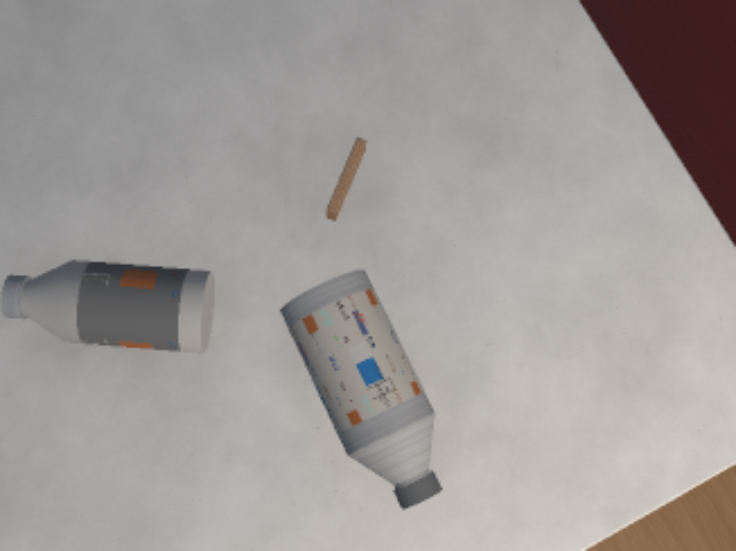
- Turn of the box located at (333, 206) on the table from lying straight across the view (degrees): 68
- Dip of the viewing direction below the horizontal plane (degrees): 79
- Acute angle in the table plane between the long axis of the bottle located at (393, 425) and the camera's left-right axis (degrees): 64
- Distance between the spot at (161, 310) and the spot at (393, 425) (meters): 0.170
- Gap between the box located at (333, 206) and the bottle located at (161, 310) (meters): 0.092
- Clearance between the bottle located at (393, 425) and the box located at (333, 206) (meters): 0.048
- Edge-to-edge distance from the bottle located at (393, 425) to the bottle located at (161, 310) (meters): 0.050
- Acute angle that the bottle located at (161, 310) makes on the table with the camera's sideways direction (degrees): 4
